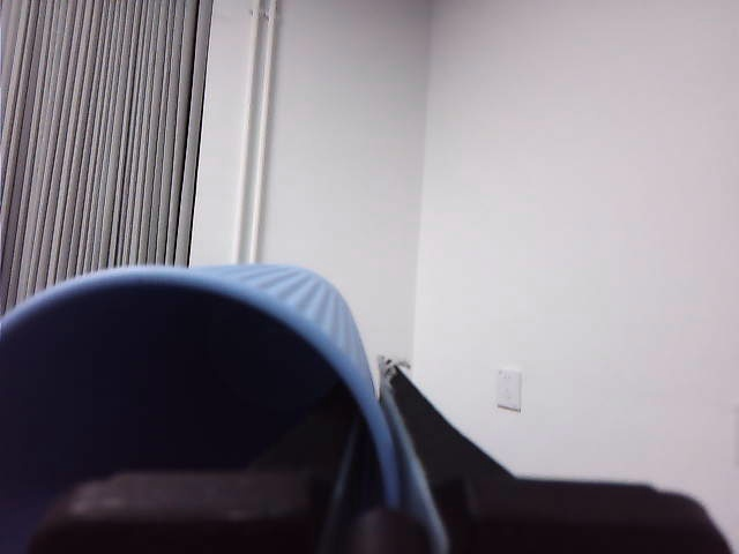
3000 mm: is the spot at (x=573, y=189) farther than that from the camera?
no

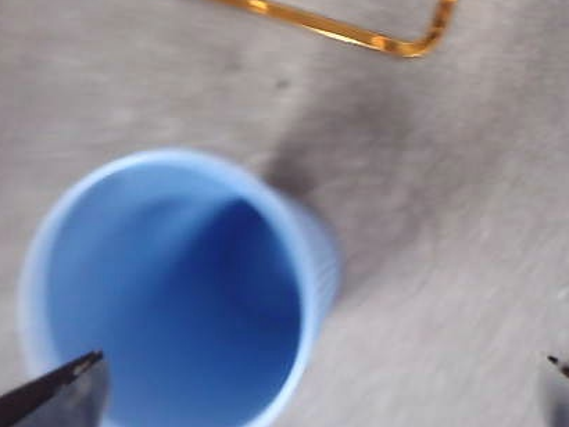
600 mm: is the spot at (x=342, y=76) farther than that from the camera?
no

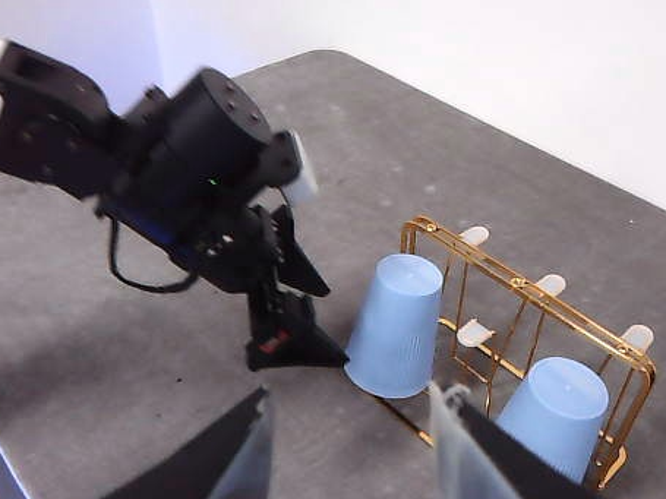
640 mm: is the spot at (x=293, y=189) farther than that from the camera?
no

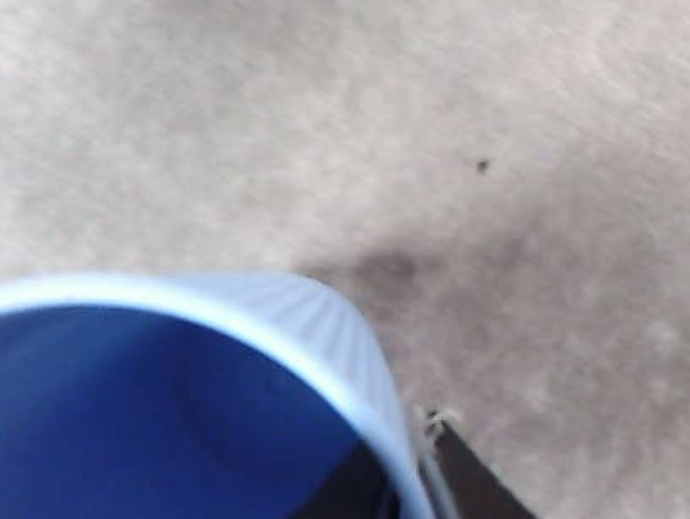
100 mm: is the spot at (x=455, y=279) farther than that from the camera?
yes

